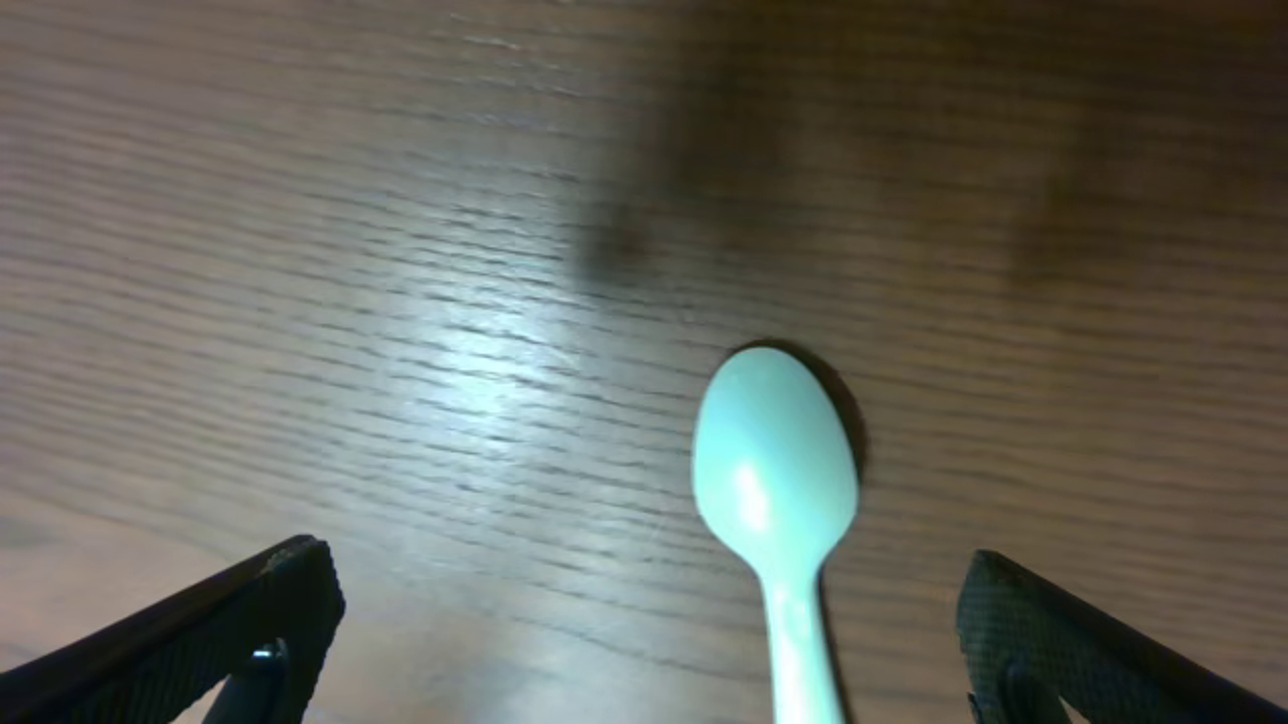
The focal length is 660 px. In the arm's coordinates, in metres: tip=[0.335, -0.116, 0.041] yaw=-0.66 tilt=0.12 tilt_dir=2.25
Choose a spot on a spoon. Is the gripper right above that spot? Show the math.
Spoon: pixel (775, 479)
Spot straight below the gripper: (668, 421)
Offset right in the image ≈ 0.023 m
Offset up in the image ≈ -0.006 m
Image right, in the arm's axes = (cos(yaw), sin(yaw)) = (cos(-0.66), sin(-0.66)) = (0.790, -0.613)
Image up, in the arm's axes = (-sin(yaw), cos(yaw)) = (0.613, 0.790)
Move = offset right * image right + offset up * image up = 0.023 * (0.790, -0.613) + (-0.006) * (0.613, 0.790) = (0.014, -0.019) m
Target = tip + move = (0.335, -0.116) + (0.014, -0.019) = (0.349, -0.135) m
Distance to move = sqrt(0.014^2 + (-0.019)^2) = 0.024 m
Lined up (within 0.02 m)? 0.024 >= 0.02, so no
